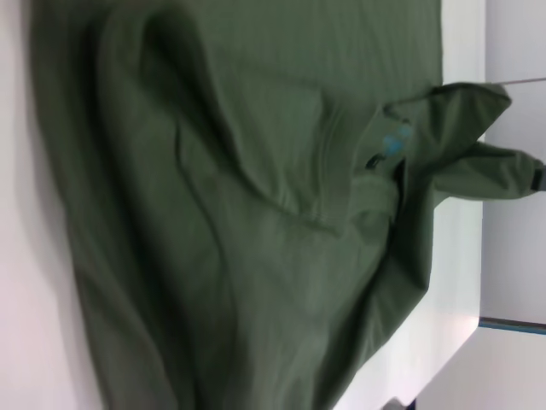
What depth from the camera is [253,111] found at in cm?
25.9

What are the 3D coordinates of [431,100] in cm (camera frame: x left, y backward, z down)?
(-15.9, -50.8, -10.5)

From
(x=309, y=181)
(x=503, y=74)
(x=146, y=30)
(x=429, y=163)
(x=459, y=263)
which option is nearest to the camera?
(x=146, y=30)

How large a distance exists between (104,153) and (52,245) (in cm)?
3.5

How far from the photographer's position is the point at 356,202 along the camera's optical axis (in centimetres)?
36.4

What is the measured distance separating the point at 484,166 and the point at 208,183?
0.356 metres

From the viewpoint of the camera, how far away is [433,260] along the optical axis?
0.585 m

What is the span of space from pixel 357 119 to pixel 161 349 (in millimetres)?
197

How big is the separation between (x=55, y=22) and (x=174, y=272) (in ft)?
0.309

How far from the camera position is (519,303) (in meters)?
0.842

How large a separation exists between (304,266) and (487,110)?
1.045ft

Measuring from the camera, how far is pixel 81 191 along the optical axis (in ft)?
0.572

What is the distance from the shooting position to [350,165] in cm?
32.1

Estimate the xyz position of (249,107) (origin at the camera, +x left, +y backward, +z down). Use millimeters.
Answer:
(9, -255, -50)

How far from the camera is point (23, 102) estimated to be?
16.1 cm

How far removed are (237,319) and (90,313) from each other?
6.0 centimetres

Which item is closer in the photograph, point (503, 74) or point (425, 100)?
point (425, 100)

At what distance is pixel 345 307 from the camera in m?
0.359

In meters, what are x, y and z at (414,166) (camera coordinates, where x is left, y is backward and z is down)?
(-0.133, -0.472, -0.038)

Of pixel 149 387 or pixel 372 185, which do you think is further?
pixel 372 185

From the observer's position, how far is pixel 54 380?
17.1 centimetres

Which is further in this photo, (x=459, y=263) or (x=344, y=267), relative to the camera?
(x=459, y=263)

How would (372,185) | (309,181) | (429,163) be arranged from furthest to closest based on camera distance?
(429,163), (372,185), (309,181)
